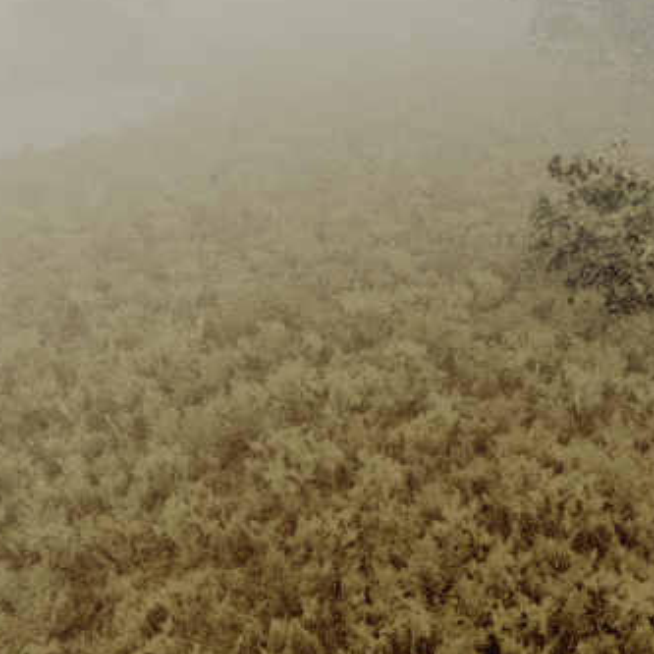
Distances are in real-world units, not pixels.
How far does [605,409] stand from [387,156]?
9941 mm

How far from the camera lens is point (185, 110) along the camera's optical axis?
70.4ft

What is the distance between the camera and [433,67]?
27777 mm

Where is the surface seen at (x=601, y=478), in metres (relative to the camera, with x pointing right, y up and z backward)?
(2.55, -1.39, -5.53)

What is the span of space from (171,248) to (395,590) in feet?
26.2

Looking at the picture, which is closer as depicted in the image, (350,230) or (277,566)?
(277,566)

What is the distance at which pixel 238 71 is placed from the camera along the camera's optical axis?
2874cm

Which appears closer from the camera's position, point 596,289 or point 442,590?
point 442,590

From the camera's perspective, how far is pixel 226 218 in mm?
13000

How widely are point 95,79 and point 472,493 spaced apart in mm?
31607

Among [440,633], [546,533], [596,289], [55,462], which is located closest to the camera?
[440,633]

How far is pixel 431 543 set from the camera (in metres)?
5.34

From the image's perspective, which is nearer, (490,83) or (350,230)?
(350,230)

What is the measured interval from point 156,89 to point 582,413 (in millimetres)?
26764

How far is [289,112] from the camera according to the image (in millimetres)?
19971

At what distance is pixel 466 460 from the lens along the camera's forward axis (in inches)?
266

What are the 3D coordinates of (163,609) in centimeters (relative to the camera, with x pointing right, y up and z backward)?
(-134, -242, -582)

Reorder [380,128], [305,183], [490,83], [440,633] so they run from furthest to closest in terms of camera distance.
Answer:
[490,83], [380,128], [305,183], [440,633]

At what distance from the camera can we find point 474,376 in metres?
7.88

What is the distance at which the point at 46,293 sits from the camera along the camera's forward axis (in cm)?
1038

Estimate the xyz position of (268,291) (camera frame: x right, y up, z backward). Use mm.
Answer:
(-818, 561, -9819)
